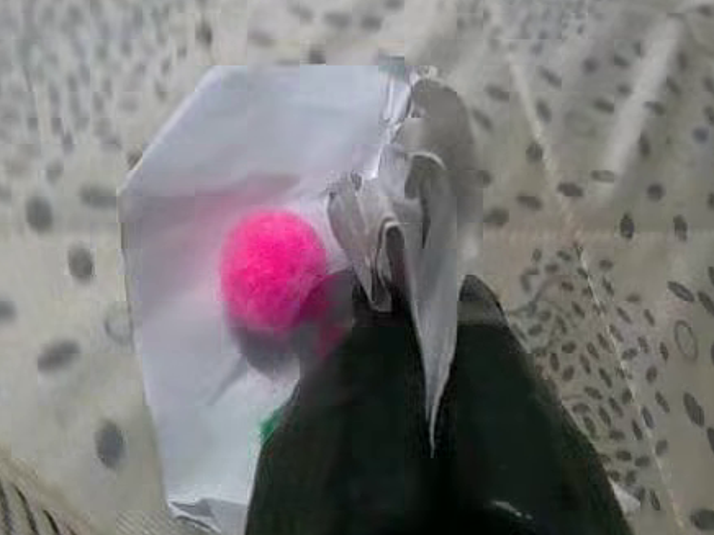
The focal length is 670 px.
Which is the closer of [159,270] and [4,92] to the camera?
[159,270]

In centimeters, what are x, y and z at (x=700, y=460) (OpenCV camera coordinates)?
(8.9, 5.0, 17.4)

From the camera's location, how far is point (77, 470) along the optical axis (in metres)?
0.124

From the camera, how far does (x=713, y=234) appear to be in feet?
0.708

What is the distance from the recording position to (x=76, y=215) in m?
0.147

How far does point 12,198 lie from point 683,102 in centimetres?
22.1

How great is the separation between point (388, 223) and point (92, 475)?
82mm

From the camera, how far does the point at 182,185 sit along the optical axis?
4.54 inches

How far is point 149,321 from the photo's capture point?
113mm

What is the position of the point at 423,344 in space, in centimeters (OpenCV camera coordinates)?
(0.7, 0.8, 7.2)

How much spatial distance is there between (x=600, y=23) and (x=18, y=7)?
0.635ft

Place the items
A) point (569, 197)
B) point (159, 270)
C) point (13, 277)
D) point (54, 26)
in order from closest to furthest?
point (159, 270)
point (13, 277)
point (54, 26)
point (569, 197)

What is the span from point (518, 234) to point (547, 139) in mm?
40

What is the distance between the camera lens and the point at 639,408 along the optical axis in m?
0.175

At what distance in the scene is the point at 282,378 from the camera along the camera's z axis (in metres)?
0.114

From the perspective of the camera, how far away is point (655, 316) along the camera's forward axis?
191 millimetres

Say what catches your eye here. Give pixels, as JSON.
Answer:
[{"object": "clear plastic bag", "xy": [253, 293]}]

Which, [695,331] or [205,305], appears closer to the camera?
[205,305]
